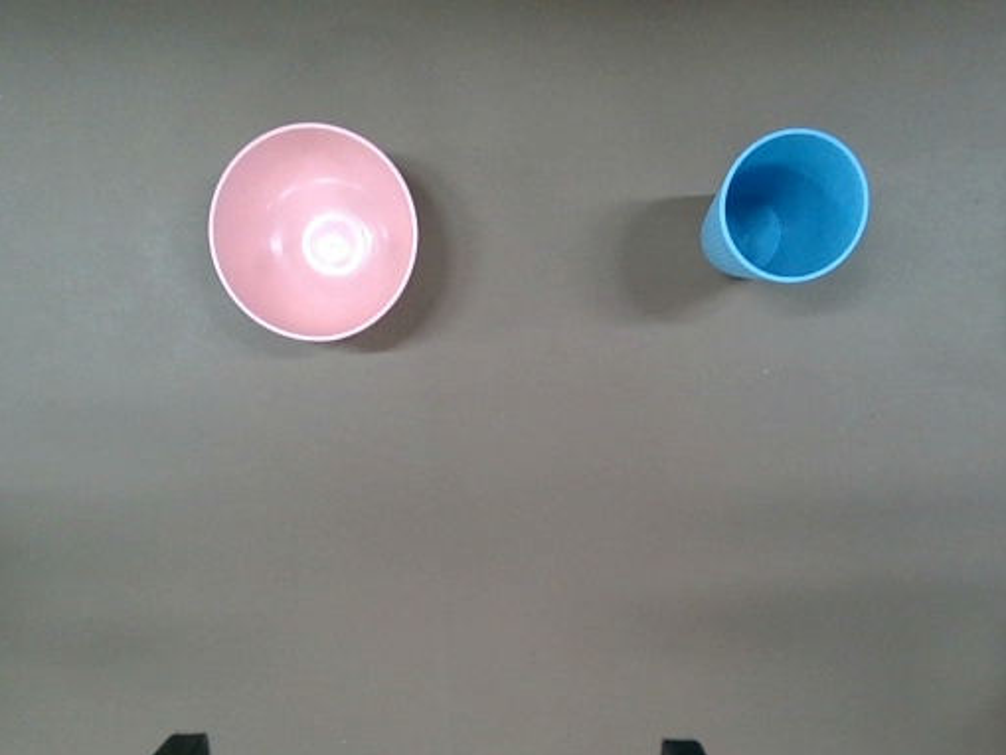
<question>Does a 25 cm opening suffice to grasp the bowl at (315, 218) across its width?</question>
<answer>Yes</answer>
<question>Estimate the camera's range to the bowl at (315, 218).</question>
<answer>I'd say 52.7 cm.</answer>
